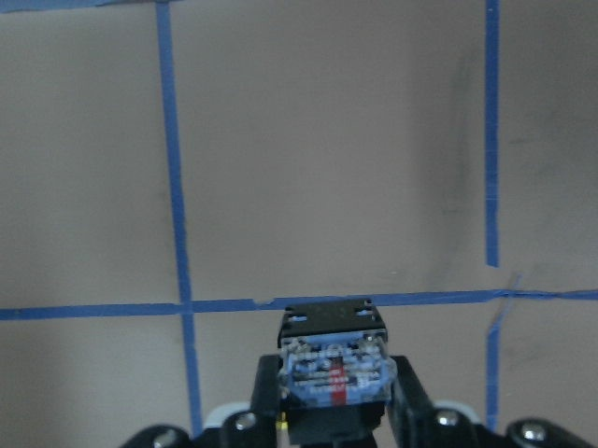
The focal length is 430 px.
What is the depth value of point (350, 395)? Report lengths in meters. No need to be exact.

The camera is 0.13 m from point (350, 395).

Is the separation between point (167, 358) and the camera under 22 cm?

No.

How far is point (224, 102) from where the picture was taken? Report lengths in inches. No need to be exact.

Close to 13 in.

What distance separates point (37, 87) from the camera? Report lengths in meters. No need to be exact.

I'd say 0.33 m.

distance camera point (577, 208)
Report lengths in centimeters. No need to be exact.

Depth: 33 cm.

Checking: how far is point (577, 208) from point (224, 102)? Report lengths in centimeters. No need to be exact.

approx 28 cm

